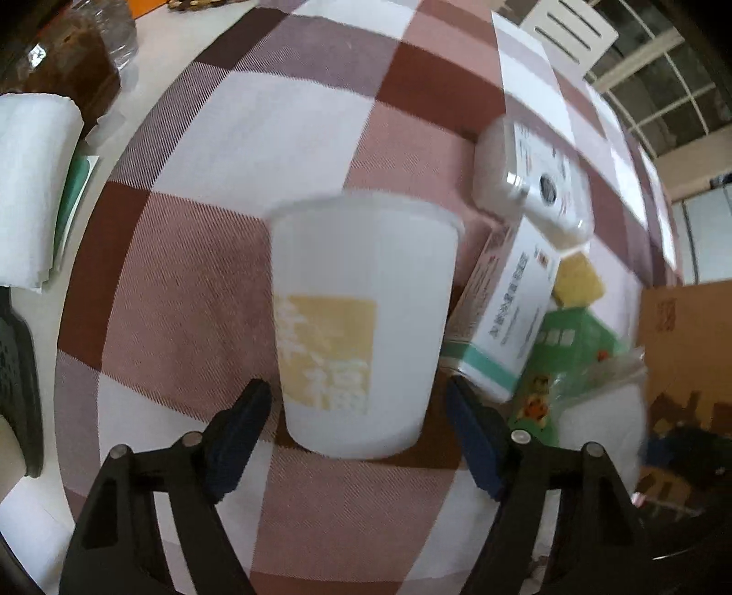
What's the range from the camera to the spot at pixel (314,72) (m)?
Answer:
Approximately 0.142 metres.
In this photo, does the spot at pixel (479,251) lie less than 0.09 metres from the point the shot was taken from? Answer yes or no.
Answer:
No.
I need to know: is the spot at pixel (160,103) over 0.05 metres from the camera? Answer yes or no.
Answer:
Yes.
